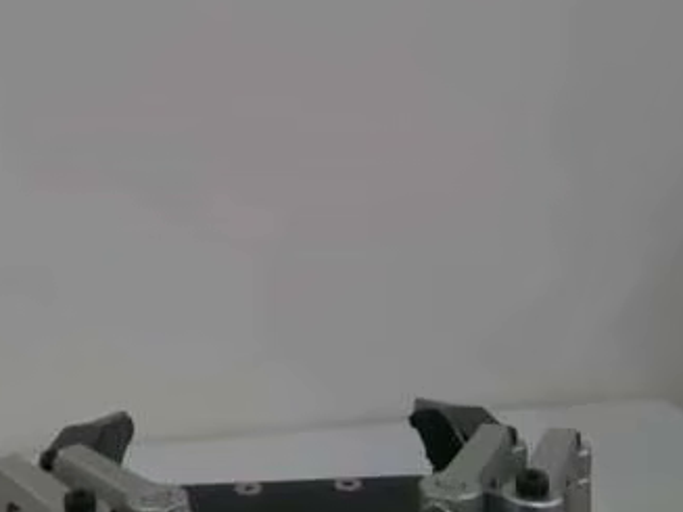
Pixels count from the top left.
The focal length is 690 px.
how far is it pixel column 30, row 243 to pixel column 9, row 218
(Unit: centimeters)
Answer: 2.6 centimeters
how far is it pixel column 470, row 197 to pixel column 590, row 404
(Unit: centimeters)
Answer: 20.0 centimeters
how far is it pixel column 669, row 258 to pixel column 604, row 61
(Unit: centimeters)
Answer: 16.3 centimeters
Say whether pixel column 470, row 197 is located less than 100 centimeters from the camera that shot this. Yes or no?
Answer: yes
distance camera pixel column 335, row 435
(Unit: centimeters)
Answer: 56.5 centimeters
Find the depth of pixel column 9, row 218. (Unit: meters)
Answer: 0.522 meters
